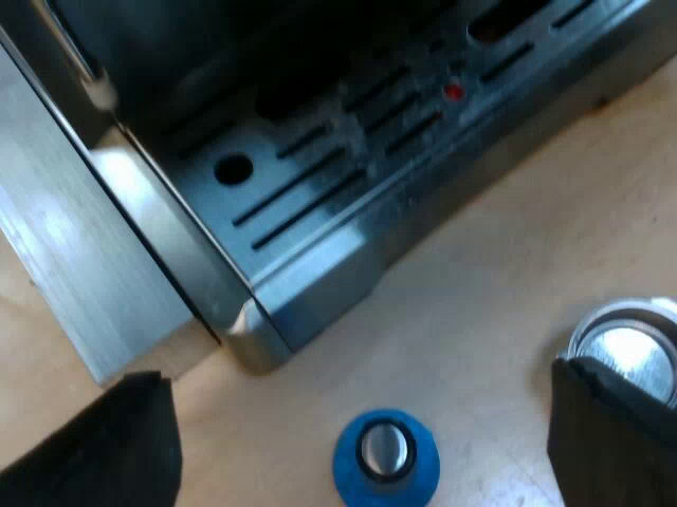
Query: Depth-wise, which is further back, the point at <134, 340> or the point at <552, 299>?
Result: The point at <552, 299>
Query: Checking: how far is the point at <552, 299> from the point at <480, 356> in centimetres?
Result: Around 5.0cm
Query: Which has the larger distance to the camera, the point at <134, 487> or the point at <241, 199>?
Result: The point at <241, 199>
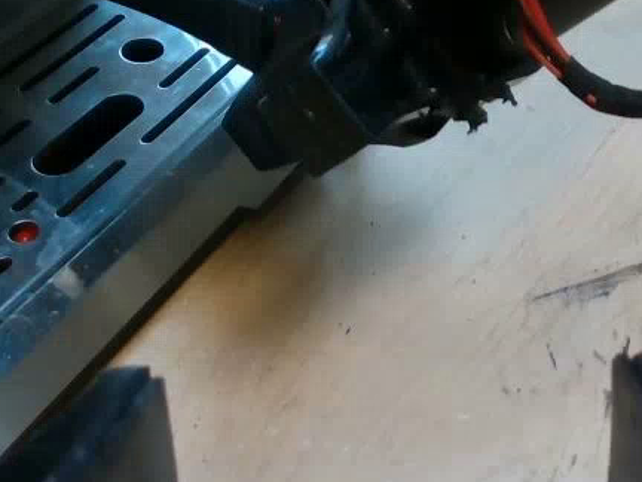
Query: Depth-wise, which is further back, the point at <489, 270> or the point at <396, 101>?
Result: The point at <489, 270>
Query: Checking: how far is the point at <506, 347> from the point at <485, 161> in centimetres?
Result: Around 11.6cm
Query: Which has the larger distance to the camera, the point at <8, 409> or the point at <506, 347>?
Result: The point at <506, 347>
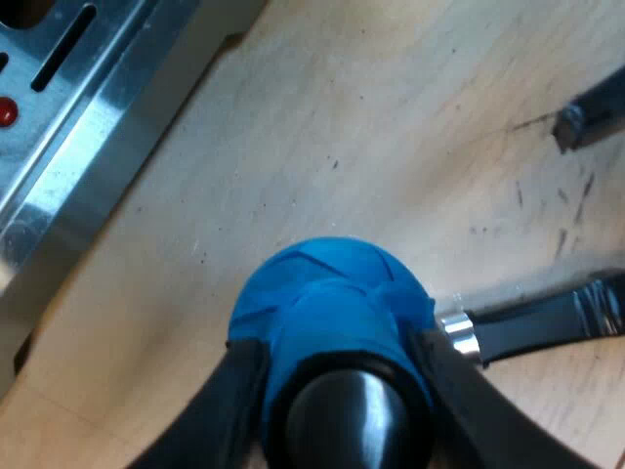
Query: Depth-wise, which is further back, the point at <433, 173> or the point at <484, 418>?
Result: The point at <433, 173>
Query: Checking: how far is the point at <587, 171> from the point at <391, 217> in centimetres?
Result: Around 9.3cm
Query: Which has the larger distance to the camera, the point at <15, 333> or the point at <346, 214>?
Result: The point at <346, 214>
